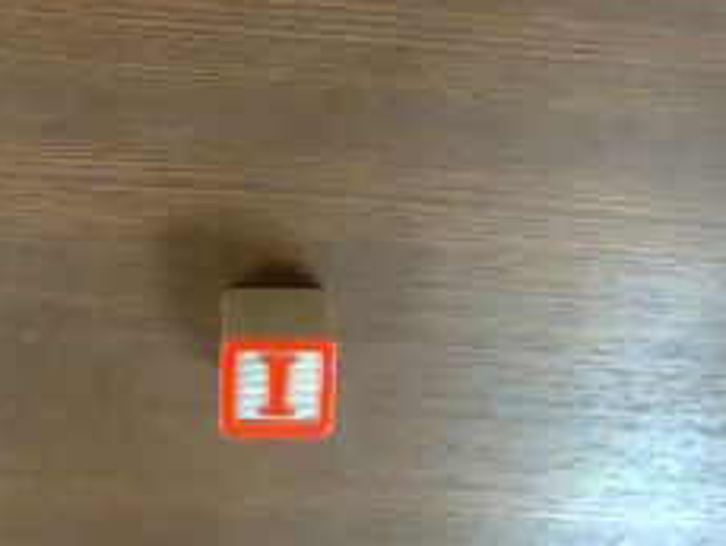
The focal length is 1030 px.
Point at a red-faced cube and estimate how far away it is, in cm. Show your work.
Location: (277, 319)
Endpoints: (277, 290), (277, 439)
Size in pixels = 439 − 290 = 149 px
Real size ≈ 4.0 cm
Depth = focal length × real size ÷ size in pixels = 1030 × 4.0 ÷ 149 = 27.7 cm
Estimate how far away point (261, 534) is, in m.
0.327
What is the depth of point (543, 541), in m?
0.330
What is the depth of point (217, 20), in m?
0.267
